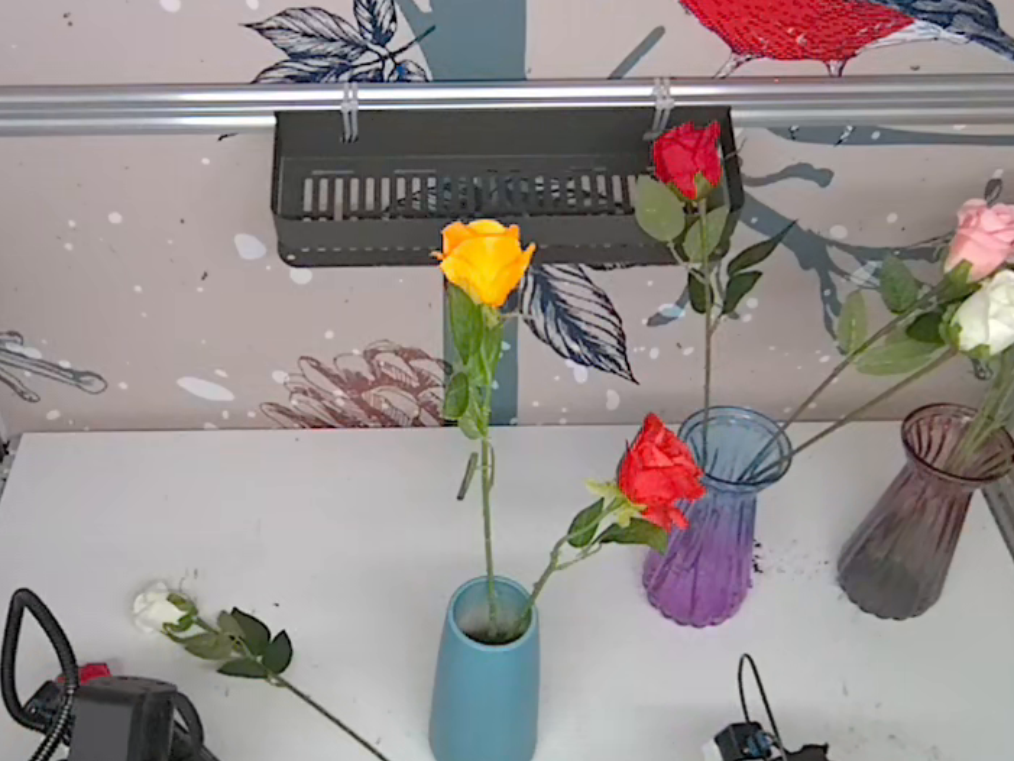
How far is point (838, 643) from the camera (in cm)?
109.7
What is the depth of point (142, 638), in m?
1.06
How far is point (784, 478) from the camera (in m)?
0.92
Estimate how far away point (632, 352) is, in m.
1.22
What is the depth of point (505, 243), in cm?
73.6
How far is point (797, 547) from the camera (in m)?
1.14
